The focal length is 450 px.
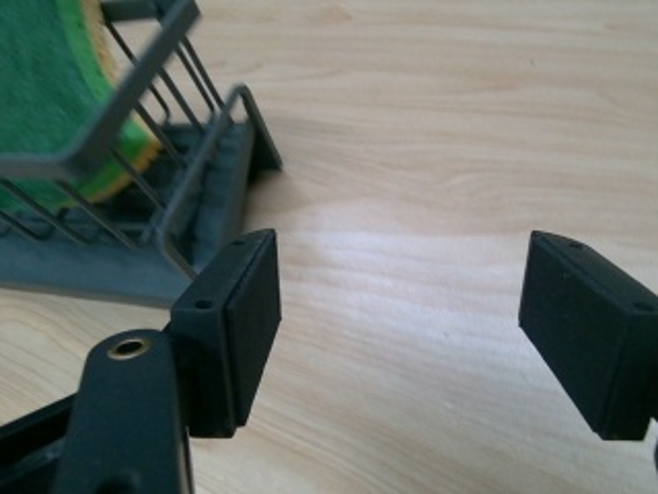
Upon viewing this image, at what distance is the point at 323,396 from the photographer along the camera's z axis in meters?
0.181

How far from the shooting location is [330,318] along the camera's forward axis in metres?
0.199

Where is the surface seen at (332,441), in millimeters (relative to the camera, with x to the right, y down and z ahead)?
(2, 74, 171)

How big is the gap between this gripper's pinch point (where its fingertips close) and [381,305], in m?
0.087

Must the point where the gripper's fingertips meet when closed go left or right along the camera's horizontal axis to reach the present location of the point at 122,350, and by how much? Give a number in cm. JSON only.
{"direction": "left", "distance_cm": 4.9}

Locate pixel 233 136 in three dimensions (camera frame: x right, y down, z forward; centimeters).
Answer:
(-4.7, -5.4, 22.5)

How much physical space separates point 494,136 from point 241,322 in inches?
7.82

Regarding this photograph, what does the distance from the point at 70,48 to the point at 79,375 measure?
14.4 centimetres

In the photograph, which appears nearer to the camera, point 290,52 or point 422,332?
point 422,332

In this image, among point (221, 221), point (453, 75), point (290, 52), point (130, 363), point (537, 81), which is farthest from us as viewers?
point (290, 52)

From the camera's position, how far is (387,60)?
0.291 metres

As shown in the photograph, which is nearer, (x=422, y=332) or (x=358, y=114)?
(x=422, y=332)

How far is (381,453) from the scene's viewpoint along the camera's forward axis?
0.163 m

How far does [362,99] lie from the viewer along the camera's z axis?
27.6 cm

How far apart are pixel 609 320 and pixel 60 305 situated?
0.849 feet

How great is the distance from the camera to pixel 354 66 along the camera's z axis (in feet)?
0.973

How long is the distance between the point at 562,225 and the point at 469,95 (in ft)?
0.334

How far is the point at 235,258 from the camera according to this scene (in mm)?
92

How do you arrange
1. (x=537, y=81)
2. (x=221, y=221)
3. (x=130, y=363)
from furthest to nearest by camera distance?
1. (x=537, y=81)
2. (x=221, y=221)
3. (x=130, y=363)

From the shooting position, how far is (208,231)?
0.213 metres

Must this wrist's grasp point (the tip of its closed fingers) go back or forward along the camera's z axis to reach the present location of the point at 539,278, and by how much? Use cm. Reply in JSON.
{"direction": "back", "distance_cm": 1.8}

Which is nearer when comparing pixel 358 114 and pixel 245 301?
pixel 245 301

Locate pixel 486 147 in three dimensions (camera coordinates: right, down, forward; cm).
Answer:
(8.3, -5.3, 22.9)

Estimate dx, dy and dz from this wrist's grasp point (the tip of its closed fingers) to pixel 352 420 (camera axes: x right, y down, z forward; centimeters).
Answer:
(-0.9, 6.1, 6.2)

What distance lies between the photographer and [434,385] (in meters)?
0.171

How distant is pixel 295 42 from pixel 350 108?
9.5 cm

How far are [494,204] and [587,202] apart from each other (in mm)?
41
